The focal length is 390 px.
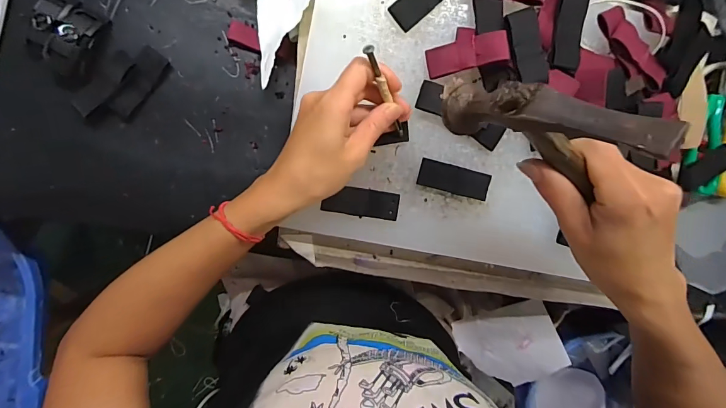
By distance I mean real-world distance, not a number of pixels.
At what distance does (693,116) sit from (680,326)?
0.225m

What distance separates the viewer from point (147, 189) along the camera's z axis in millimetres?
366

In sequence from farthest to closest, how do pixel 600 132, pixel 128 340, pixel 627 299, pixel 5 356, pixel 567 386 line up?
pixel 567 386, pixel 5 356, pixel 128 340, pixel 627 299, pixel 600 132

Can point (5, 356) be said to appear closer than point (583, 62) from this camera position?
No

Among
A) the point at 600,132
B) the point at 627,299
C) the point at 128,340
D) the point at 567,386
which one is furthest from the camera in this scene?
the point at 567,386

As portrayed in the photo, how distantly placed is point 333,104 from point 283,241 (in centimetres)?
15.2

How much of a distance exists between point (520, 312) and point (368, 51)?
0.379m

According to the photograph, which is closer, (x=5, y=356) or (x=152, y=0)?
(x=152, y=0)

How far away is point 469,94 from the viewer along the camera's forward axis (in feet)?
0.862

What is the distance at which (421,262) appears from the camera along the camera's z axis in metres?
0.384

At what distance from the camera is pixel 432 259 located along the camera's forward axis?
0.382m

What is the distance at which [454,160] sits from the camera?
35.4 cm

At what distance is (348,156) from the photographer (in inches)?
11.03

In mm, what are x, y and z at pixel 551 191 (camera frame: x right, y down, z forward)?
(121, -8, 248)

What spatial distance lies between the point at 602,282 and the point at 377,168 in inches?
7.53

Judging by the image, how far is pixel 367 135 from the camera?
294 mm

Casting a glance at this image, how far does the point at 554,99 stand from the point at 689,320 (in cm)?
19.5

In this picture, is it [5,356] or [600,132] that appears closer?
[600,132]

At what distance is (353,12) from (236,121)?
14.8 cm

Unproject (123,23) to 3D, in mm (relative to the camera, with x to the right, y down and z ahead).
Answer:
(-218, -164, 350)

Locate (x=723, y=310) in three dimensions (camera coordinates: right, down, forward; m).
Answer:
(0.433, 0.128, 0.463)

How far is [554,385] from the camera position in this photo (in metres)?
0.746

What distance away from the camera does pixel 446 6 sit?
33.9cm
